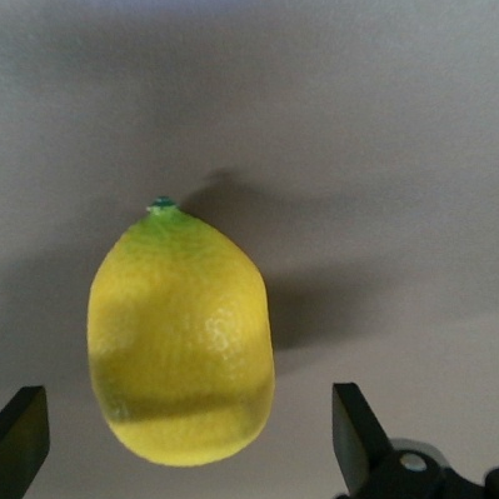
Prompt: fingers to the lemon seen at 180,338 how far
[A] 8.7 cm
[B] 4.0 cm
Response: [B]

